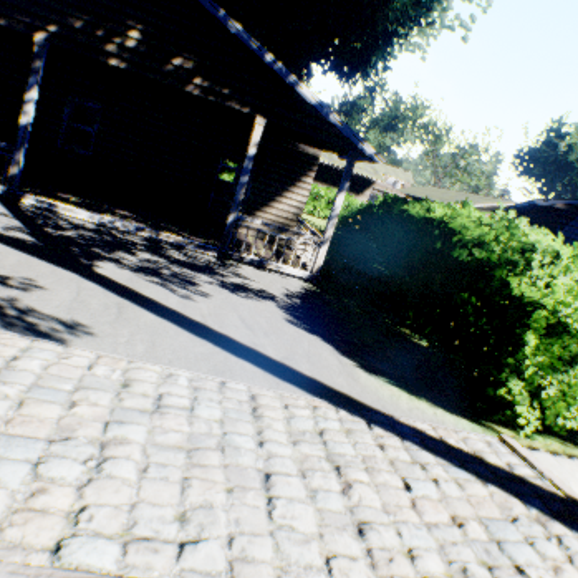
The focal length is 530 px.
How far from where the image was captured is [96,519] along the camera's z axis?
141 inches

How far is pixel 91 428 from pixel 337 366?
14.2 ft

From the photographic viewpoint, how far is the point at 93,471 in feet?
13.2

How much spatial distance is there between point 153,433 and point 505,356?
552 centimetres

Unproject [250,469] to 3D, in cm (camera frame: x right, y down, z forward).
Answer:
(-31, 156, 461)

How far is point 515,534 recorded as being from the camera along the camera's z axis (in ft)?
15.9

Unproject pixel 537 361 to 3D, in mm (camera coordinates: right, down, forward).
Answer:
(3507, 1032, 7188)

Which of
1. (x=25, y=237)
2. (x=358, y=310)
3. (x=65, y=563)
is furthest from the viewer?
(x=358, y=310)

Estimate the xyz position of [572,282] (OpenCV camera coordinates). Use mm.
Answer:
(4239, -90, 7587)

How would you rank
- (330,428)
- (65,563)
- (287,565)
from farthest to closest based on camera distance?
1. (330,428)
2. (287,565)
3. (65,563)

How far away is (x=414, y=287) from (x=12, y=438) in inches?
410

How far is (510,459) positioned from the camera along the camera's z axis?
6.58 m

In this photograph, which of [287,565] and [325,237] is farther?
[325,237]

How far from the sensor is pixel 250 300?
1047 cm

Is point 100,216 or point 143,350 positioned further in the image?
point 100,216

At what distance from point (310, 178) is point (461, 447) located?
44.1ft

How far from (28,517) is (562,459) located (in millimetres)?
6419

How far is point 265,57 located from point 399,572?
36.8 feet

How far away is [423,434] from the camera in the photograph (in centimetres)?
656

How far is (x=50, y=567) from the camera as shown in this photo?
10.3 ft

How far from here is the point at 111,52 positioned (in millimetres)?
12298

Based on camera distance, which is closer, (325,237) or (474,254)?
(474,254)

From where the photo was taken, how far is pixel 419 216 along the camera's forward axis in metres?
14.5
